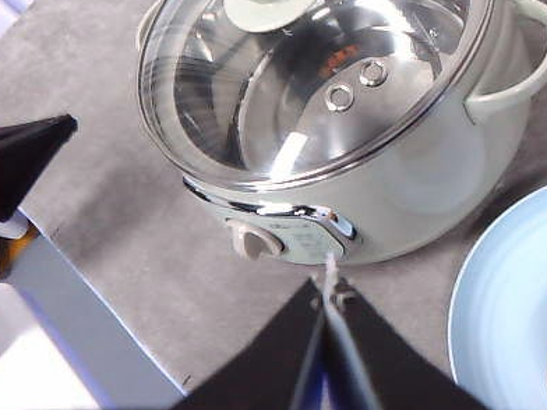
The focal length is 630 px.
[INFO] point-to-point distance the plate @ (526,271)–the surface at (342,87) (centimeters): 20
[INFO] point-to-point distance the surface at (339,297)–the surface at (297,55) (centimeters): 39
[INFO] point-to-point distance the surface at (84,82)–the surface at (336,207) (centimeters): 44
